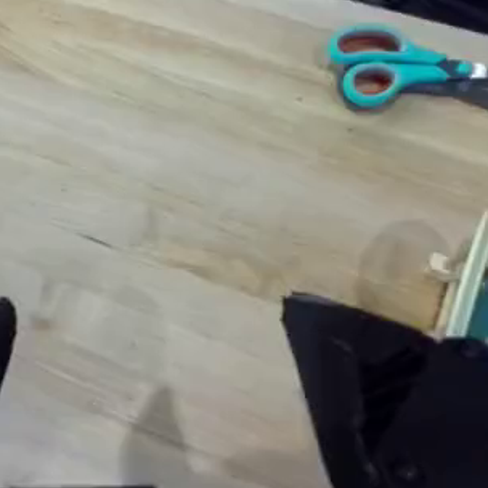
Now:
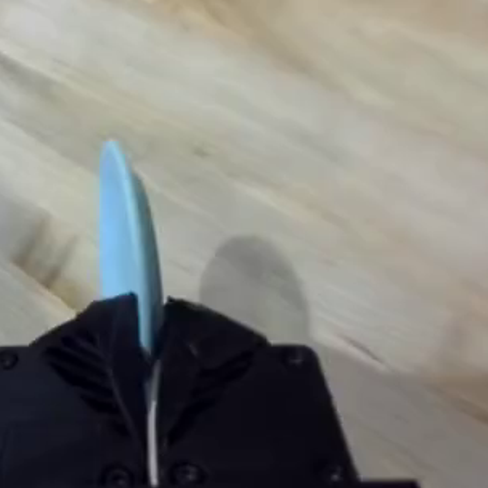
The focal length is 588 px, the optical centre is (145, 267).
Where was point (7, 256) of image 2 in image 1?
out of view
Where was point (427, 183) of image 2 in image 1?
[116, 130]
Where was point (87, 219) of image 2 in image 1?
out of view
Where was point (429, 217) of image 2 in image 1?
[120, 150]
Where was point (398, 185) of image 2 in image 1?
[98, 134]
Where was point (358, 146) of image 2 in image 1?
[69, 113]
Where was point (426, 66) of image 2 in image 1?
[103, 60]
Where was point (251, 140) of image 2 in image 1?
out of view
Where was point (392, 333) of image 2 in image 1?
[110, 226]
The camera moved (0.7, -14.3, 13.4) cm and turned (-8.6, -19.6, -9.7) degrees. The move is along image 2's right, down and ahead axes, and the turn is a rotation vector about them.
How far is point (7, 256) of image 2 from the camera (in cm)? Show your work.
Same point in image 1: out of view, so can't triangulate
Depth ≈ 46.3 cm
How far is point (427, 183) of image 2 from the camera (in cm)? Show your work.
Same point in image 1: (116, 130)
Lens distortion: small
Corrected for the turn = (116, 130) rotated by (8.6, 19.6, 9.7) degrees = (360, 37)
Disparity in y = 37 − 183 = -146 px
Pixels from centre = 37 − 267 = -230 px
Depth = (focal length × move down − pixels from centre × move ahead) / disparity = (588 × (-14.3) − (-230) × 13.4) / (-146) = (-8408.4 − (-3082)) / (-146) = -5326.4 / (-146) = 36.5 cm
